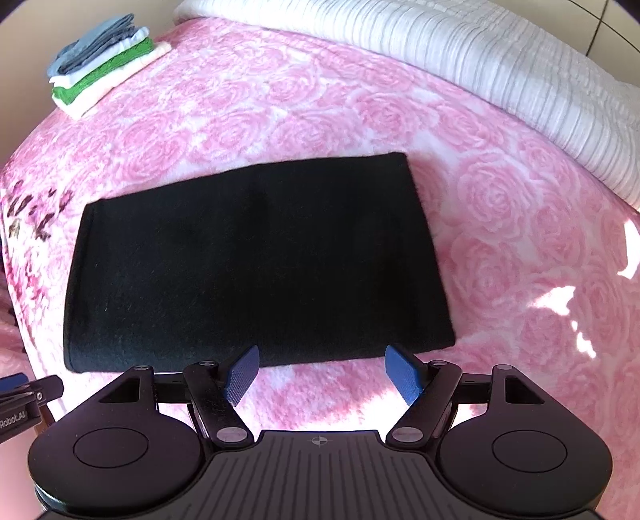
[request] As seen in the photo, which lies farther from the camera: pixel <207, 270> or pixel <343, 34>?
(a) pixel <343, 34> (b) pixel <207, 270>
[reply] a
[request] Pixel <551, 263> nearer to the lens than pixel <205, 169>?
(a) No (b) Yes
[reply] b
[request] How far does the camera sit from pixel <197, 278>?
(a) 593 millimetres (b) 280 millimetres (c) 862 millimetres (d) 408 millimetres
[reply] b
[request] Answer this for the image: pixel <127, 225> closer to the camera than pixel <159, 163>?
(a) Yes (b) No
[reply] a
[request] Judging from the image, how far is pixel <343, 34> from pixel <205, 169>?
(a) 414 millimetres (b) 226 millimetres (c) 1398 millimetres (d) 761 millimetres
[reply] a
